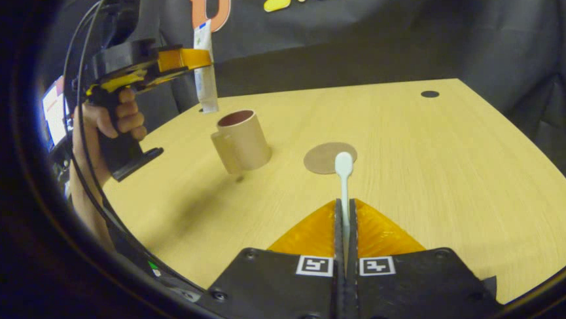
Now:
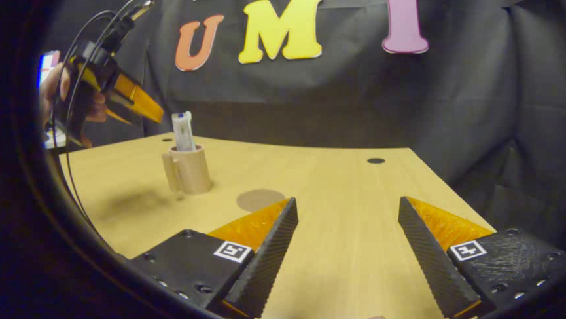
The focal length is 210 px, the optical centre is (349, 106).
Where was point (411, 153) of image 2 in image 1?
[461, 84]
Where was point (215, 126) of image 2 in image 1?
[253, 81]
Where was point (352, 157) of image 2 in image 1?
[404, 92]
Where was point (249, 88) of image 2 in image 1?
[282, 35]
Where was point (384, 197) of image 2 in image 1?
[455, 130]
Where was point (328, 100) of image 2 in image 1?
[373, 36]
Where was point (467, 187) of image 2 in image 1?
[513, 121]
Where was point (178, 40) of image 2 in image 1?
[191, 8]
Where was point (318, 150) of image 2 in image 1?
[369, 88]
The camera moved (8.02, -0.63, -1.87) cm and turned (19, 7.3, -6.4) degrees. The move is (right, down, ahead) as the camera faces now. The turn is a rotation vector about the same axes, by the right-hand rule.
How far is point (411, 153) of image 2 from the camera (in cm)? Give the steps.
Match in image 1: (461, 84)
Lens distortion: too large to triangulate
Depth by eye ≈ 66.6 cm
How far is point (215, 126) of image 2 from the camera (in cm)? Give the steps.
Match in image 1: (253, 81)
Lens distortion: too large to triangulate
Depth by eye ≈ 77.9 cm
